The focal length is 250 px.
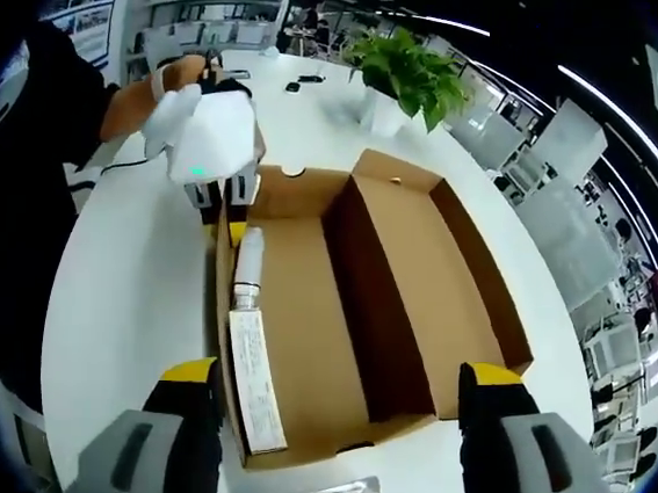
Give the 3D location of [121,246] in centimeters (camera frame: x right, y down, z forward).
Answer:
(-28.5, -0.3, 24.7)

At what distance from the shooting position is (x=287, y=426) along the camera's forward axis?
0.636 feet

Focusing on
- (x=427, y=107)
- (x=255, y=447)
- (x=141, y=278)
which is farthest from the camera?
(x=427, y=107)

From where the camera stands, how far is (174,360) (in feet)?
0.650

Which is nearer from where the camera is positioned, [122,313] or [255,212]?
[122,313]

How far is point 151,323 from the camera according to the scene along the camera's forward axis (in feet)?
0.693

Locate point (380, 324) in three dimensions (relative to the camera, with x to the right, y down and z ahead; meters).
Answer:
(0.053, 0.080, 0.242)

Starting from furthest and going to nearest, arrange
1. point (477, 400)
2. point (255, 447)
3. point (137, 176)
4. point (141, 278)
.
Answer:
point (137, 176) > point (141, 278) > point (255, 447) > point (477, 400)

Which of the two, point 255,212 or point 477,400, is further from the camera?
point 255,212

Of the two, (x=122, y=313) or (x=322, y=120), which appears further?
(x=322, y=120)

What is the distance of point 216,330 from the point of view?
0.235 m

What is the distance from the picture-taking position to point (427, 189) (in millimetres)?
362

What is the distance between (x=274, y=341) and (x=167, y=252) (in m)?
0.179

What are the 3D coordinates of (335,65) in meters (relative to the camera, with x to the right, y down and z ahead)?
(0.045, -1.220, 1.321)

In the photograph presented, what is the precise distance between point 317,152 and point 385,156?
23.8cm

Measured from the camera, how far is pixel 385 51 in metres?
0.462

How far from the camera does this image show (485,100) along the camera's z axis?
4.114m

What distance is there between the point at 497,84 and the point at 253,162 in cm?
650.6

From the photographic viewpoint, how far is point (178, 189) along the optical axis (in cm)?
33.4

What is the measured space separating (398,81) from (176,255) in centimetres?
59.5

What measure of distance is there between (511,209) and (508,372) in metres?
0.887

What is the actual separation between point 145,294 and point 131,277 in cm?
3.4

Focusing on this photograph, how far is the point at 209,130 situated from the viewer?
0.129m
